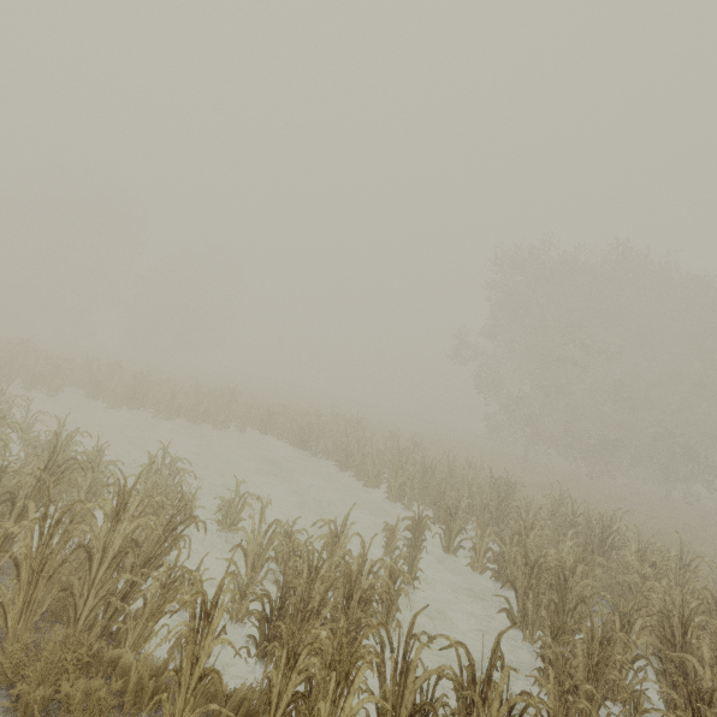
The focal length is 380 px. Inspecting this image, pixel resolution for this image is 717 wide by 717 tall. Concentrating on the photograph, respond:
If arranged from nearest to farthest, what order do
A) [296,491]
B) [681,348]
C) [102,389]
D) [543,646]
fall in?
[543,646] < [296,491] < [102,389] < [681,348]

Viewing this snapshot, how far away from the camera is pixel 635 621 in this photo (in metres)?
5.78

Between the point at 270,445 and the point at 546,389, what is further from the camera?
the point at 546,389

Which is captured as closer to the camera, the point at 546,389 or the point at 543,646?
the point at 543,646

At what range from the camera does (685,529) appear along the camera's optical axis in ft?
58.8

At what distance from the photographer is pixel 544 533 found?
916cm

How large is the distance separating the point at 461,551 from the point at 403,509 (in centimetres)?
316

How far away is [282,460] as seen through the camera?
17717 mm

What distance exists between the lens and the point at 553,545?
9.33 metres

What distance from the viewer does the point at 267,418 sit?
777 inches

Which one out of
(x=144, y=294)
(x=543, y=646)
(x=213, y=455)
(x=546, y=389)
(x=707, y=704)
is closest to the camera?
(x=707, y=704)

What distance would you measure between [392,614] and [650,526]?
17.5 m

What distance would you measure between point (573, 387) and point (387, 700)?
2802 cm

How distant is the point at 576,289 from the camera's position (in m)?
27.2

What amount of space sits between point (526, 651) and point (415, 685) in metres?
4.03

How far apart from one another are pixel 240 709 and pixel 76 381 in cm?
2287

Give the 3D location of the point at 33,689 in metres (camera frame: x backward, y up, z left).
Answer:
(-3.56, -3.05, 2.98)

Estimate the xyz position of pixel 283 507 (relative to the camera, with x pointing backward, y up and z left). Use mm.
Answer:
(-12055, -4680, 2342)

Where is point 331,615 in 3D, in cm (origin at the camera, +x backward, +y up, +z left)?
(-550, -371, 38)

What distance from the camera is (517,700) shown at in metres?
3.76

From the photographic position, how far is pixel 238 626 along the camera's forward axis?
5606mm

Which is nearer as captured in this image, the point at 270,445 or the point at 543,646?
the point at 543,646
